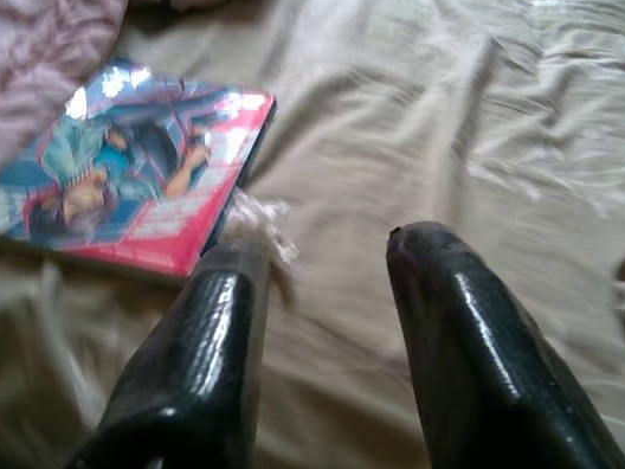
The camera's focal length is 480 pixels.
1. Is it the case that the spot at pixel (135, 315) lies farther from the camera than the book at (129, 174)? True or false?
false
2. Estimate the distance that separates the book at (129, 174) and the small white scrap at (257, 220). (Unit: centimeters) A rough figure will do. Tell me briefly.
Somewhere around 10 centimeters.
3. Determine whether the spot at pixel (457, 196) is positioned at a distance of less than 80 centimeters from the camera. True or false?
true
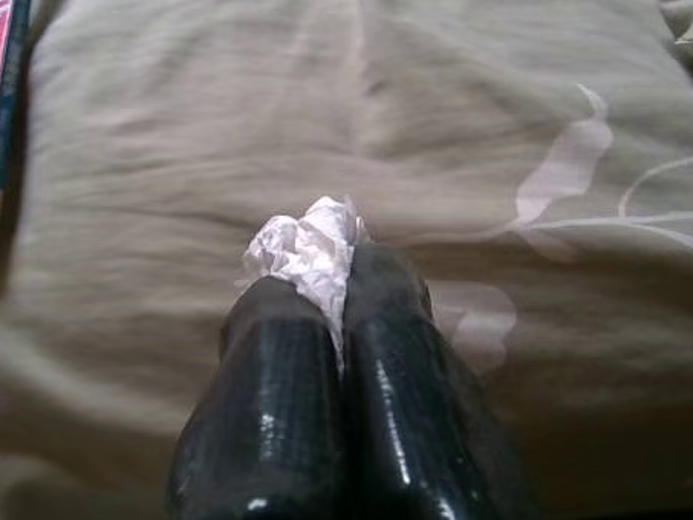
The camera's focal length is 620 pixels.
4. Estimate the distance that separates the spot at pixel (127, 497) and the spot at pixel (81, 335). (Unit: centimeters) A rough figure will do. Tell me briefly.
Somewhere around 6 centimeters.
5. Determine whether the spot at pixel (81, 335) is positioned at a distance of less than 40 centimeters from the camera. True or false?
true
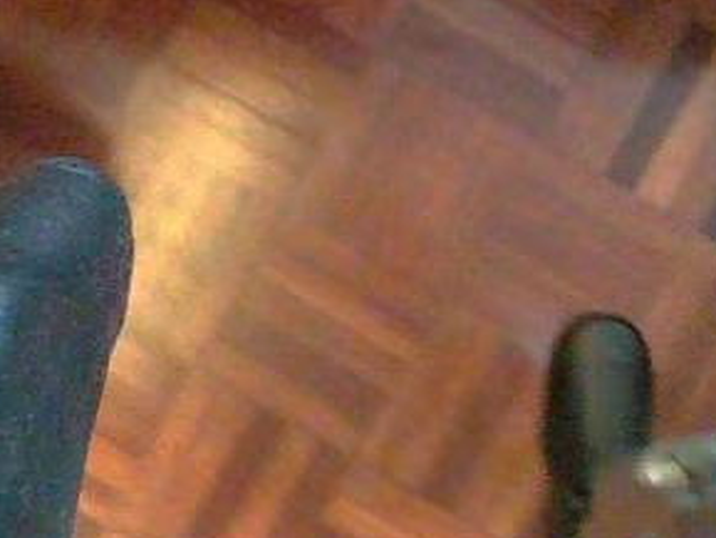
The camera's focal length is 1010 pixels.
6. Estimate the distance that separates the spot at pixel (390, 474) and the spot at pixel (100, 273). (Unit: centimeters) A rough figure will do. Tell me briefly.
Somewhere around 62 centimeters.
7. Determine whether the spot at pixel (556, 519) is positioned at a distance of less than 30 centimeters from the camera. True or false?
false
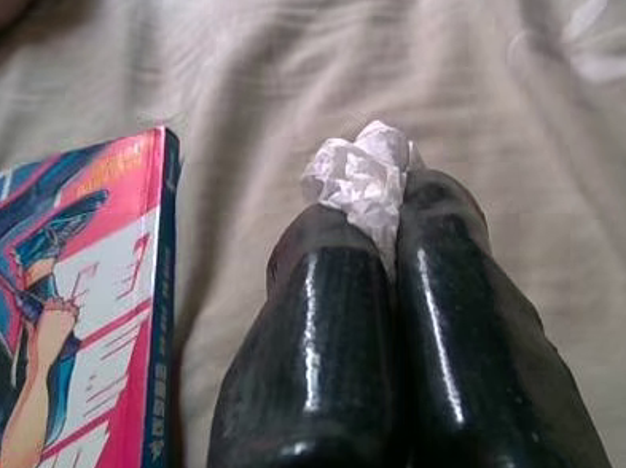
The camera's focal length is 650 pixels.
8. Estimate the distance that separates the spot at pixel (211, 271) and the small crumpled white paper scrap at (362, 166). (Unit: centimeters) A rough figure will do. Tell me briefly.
Somewhere around 15 centimeters.
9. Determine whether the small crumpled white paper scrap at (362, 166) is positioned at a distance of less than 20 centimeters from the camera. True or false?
true
